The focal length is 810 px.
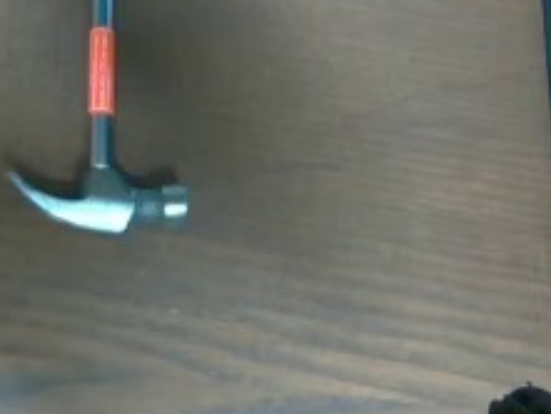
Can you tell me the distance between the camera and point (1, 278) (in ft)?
0.922

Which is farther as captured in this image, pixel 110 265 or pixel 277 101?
pixel 277 101

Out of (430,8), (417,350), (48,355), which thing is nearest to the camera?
(48,355)

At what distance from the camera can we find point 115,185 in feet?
0.946

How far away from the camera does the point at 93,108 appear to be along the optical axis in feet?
0.964

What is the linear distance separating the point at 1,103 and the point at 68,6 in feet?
0.162

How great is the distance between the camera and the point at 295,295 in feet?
1.015

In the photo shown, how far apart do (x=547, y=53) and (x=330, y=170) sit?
4.31 inches

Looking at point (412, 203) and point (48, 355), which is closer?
point (48, 355)

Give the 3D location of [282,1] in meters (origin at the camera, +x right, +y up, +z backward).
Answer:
(0.002, 0.085, -0.336)

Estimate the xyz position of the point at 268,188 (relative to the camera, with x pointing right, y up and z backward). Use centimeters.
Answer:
(-0.4, 0.7, -31.6)

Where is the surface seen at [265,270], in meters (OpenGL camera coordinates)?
(-0.005, -0.023, -0.308)

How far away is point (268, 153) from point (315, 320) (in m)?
0.065

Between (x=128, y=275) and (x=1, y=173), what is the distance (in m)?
0.061

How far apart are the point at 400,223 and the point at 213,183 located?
2.87 inches

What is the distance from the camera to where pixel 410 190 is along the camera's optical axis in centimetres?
33.1

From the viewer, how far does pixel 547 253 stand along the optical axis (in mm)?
340

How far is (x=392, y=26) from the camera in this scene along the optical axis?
1.137ft

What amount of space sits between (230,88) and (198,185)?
0.042 meters

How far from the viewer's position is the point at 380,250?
322 mm

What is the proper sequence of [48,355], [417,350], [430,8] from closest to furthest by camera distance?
1. [48,355]
2. [417,350]
3. [430,8]

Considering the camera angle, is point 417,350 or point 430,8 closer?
point 417,350

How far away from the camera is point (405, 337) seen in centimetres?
31.7
